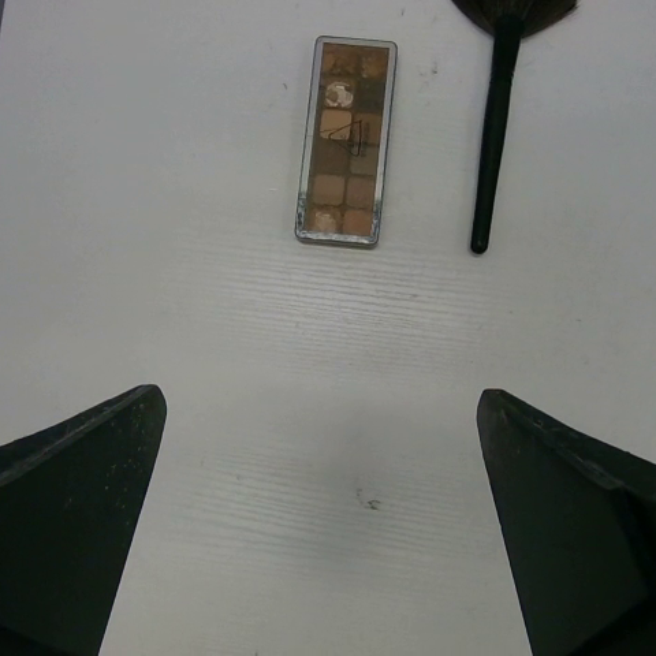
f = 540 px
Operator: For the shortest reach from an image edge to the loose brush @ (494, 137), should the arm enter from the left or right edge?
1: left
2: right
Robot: 2
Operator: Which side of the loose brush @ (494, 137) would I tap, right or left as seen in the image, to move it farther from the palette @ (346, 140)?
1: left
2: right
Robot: 1
